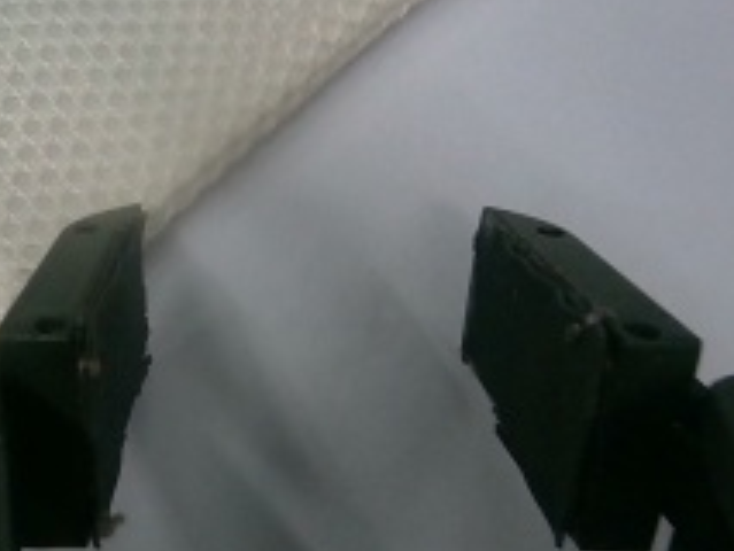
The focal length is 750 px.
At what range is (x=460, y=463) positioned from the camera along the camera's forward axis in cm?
11.7

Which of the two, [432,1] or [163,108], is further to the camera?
[432,1]

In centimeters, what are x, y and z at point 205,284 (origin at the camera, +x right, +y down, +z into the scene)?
(-2.6, 0.1, 11.9)

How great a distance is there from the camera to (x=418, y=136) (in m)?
0.14

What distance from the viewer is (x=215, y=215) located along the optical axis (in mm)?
124

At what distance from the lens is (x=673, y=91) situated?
5.96 inches

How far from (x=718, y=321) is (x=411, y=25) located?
7.4 centimetres

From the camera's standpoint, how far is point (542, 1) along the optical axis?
0.15m

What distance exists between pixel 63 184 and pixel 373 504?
70mm

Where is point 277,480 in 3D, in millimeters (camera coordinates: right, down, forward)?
(-13, 30, 110)

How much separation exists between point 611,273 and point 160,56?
8.6 cm

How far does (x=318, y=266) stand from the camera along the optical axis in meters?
0.12

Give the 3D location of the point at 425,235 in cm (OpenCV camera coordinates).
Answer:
(0.9, -0.7, 13.0)

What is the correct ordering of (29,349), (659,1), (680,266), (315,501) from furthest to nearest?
1. (659,1)
2. (680,266)
3. (315,501)
4. (29,349)

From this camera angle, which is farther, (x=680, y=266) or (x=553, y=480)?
(x=680, y=266)

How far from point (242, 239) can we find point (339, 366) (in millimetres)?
26

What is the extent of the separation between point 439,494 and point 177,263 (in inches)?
2.10

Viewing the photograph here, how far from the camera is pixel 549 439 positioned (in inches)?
3.23

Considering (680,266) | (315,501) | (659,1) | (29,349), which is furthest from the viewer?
(659,1)

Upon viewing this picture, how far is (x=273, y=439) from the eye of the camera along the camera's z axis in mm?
112

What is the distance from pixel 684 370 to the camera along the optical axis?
74 millimetres

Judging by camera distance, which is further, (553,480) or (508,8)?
(508,8)
